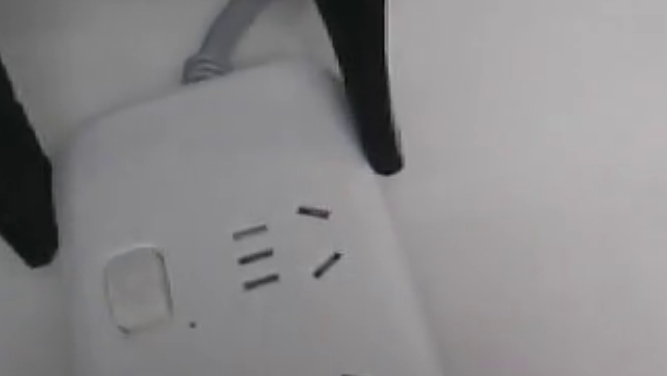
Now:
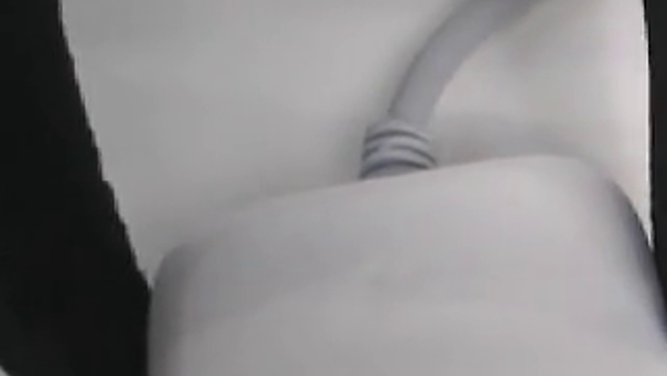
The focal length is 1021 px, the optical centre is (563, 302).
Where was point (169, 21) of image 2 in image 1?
[58, 17]
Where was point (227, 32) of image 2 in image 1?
[97, 19]
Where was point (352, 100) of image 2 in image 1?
[182, 52]
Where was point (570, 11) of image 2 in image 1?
out of view
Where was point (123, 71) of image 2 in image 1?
[31, 52]
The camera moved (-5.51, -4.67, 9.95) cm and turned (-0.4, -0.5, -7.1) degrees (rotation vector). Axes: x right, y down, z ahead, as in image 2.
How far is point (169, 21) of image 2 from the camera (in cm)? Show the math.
Match in image 1: (58, 17)
Lens distortion: small
With the camera's turn undone = (58, 17) rotated by (0.4, 0.5, 7.1) degrees = (107, -49)
Parallax in y = -49 - 21 = -70 px
Pixels from centre = -49 - 302 = -351 px
Depth = (focal length * move down - pixels from centre * move ahead) / parallax = (1021 * (-4.67) - (-351) * 9.95) / (-70) = (-4768.07 - (-3492.45)) / (-70) = -1275.62 / (-70) = 18.2 cm
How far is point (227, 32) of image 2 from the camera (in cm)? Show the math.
Match in image 1: (97, 19)
Lens distortion: small
With the camera's turn undone = (97, 19) rotated by (0.4, 0.5, 7.1) degrees = (146, -42)
Parallax in x = 146 - 227 = -81 px
Pixels from centre = 146 - 563 = -417 px
Depth = (focal length * move right - pixels from centre * move ahead) / parallax = (1021 * (-5.51) - (-417) * 9.95) / (-81) = (-5625.71 - (-4149.15)) / (-81) = -1476.56 / (-81) = 18.2 cm
